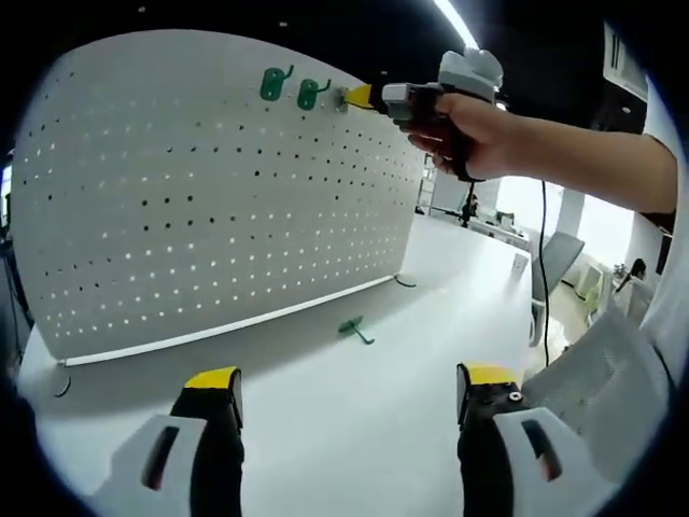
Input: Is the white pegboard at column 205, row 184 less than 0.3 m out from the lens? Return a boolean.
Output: True
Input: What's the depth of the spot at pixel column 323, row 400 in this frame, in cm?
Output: Approx. 21.0 cm.
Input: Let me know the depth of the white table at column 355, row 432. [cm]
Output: Approx. 17.7 cm.
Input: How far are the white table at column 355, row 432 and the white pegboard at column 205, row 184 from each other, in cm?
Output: Approx. 29.2 cm.
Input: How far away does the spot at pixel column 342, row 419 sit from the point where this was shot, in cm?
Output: Approx. 19.0 cm.
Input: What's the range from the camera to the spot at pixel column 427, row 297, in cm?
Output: Approx. 47.1 cm.
